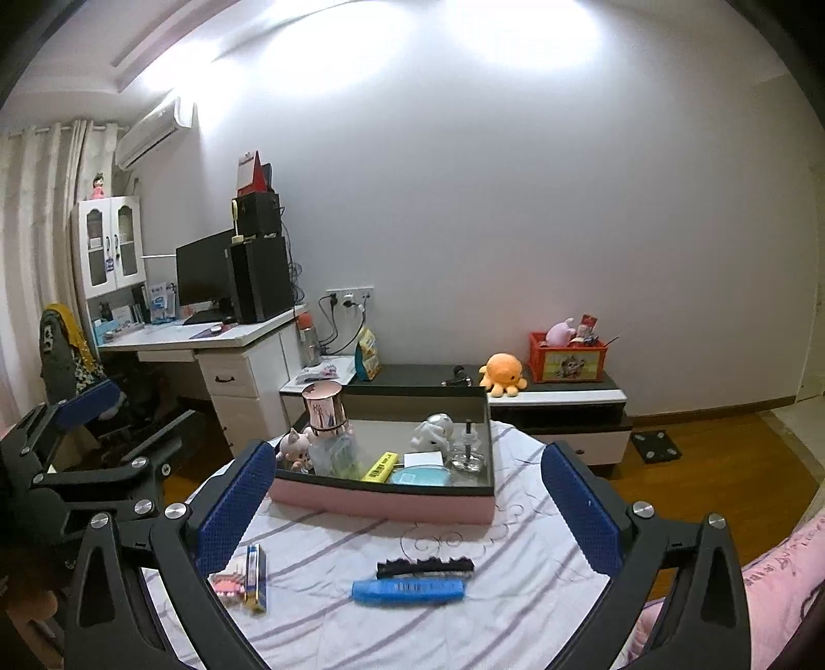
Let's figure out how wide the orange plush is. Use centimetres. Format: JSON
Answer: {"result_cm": 17.3}
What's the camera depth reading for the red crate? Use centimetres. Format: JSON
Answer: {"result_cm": 119.3}
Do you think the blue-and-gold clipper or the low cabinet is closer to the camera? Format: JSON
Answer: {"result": "blue-and-gold clipper"}
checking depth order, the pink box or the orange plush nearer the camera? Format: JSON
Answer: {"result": "pink box"}
